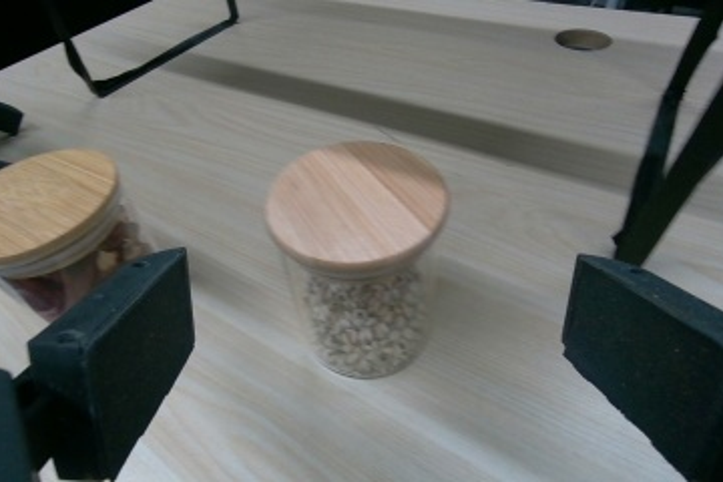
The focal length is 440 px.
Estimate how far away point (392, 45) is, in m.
0.442
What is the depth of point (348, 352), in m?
0.189
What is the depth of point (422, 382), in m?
0.198
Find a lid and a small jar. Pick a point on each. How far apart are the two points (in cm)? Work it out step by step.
Lid: at (360, 197), depth ≈ 15.7 cm
Small jar: at (41, 225), depth ≈ 16.2 cm
Offset across the image ≈ 11.9 cm
Depth offset = 16.2 - 15.7 = 0.5 cm
Total distance = √(offset across the image² + depth offset²) = √(11.9² + 0.5²) = 11.9 cm
